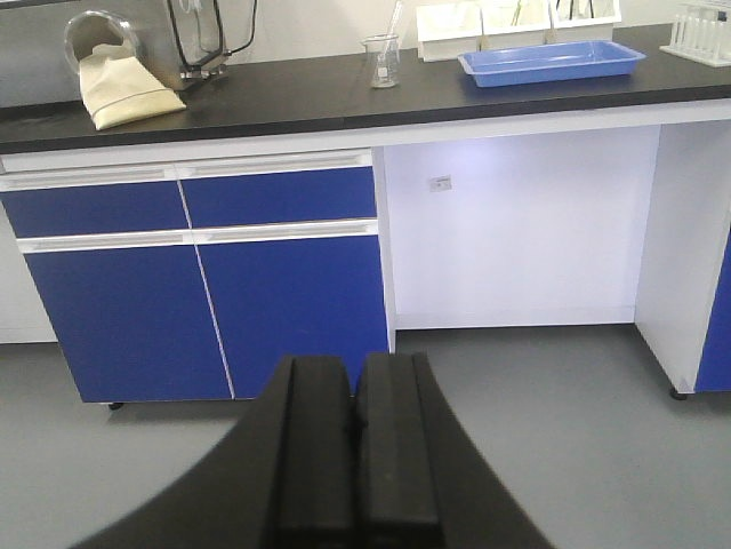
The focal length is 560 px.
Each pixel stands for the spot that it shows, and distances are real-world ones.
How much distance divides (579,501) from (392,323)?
0.545 metres

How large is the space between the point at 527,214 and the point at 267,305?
712 mm

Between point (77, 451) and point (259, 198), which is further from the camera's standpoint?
point (77, 451)

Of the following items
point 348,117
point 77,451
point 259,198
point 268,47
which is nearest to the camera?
point 348,117

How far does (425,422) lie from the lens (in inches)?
3.53

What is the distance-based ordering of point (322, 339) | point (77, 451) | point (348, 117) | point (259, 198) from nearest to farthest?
point (348, 117), point (259, 198), point (322, 339), point (77, 451)

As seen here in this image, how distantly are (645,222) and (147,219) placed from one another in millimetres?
1201

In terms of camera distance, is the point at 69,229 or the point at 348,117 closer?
the point at 348,117

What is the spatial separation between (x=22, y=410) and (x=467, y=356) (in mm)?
1215

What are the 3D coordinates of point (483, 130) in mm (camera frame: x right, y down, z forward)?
(235, -217, 1016)

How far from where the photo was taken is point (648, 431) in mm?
1264

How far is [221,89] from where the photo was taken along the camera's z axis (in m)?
1.373

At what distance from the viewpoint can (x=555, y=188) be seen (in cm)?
142.8

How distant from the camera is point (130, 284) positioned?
124.4cm

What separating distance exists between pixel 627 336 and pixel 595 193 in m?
0.427

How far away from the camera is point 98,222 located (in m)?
1.182

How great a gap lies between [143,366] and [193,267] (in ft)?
1.023

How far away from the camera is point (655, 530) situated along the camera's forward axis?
105.0 cm

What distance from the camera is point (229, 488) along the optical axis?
0.238ft

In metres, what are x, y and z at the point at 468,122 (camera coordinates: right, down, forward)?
(0.207, -0.230, 1.011)

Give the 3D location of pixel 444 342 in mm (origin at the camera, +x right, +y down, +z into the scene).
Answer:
(263, 262, 1623)

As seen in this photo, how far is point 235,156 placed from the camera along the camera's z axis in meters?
1.084

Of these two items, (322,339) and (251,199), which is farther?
(322,339)
